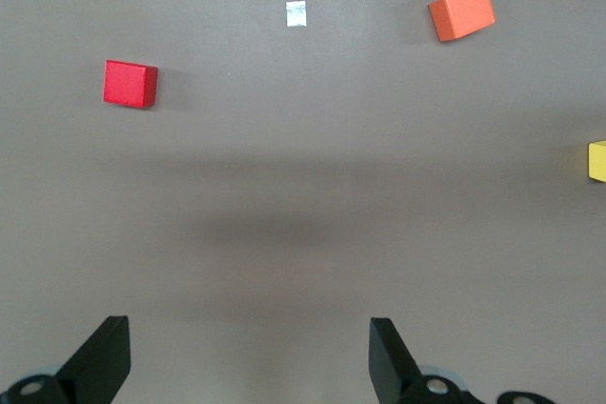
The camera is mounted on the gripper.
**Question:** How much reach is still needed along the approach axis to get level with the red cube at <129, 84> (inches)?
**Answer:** 13in

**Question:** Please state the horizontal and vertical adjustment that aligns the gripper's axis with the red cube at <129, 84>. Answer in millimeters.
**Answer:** left 167mm, up 139mm

